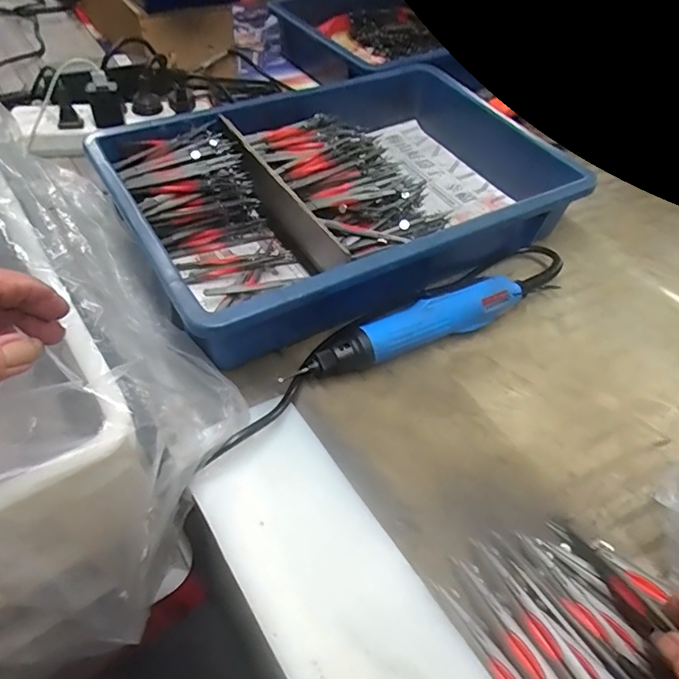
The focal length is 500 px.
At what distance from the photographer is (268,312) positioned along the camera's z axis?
361 millimetres

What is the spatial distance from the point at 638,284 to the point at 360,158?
313mm

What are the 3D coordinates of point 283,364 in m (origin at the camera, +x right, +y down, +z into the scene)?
(-0.046, 0.021, 0.414)

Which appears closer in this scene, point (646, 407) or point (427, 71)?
point (646, 407)

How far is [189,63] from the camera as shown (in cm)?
68.4

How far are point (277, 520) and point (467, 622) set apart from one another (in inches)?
5.13

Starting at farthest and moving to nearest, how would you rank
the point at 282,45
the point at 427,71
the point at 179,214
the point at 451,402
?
the point at 282,45
the point at 427,71
the point at 179,214
the point at 451,402

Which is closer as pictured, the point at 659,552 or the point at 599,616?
the point at 599,616

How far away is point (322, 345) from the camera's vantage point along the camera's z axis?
0.418 m

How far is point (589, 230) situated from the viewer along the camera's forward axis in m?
0.571

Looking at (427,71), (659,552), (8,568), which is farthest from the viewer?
(427,71)

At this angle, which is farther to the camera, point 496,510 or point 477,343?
point 477,343

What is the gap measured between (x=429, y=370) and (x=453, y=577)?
16.9 cm

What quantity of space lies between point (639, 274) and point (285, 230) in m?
0.373

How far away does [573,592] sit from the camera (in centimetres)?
30.8

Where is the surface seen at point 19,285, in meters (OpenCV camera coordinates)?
(-0.151, -0.025, 0.237)

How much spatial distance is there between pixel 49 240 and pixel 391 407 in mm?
278

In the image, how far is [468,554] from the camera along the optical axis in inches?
12.84

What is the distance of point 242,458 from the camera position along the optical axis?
0.345 meters

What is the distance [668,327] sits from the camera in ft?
1.577

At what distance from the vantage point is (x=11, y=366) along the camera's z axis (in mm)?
234

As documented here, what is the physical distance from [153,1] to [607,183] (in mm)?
614

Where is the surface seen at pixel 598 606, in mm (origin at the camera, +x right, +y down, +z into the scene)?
(157, 162, 305)
